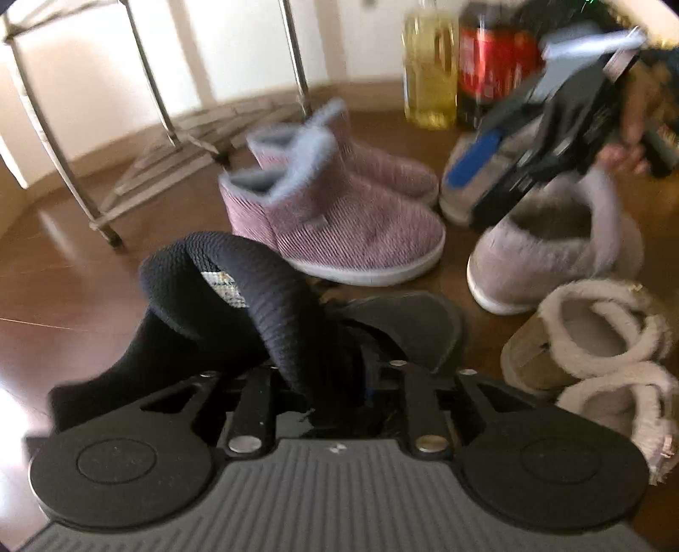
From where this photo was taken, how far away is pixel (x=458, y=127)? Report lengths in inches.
21.7 in

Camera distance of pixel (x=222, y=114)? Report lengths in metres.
0.631 m

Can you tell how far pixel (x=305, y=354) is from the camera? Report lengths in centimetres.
8.4 cm

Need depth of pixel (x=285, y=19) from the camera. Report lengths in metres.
0.466 m

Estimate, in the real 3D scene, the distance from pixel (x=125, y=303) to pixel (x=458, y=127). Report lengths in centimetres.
65.7 cm

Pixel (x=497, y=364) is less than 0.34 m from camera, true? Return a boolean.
True

